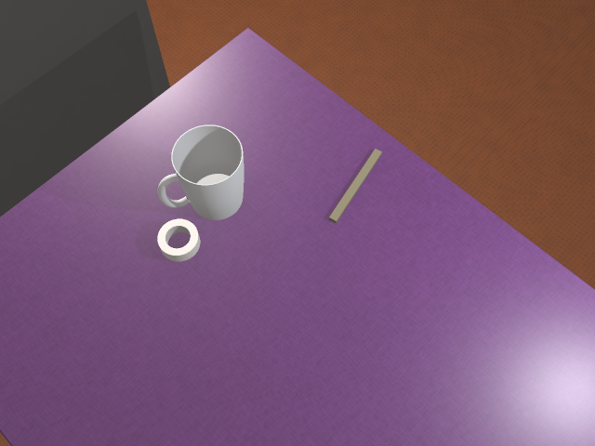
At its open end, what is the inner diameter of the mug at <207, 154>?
83mm
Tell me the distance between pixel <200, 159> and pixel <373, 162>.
234mm
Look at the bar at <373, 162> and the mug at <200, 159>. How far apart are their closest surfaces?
117mm
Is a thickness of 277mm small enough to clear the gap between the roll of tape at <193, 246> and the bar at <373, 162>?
no
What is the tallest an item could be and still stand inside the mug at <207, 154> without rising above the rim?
102mm
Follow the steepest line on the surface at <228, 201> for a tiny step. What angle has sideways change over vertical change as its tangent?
5°
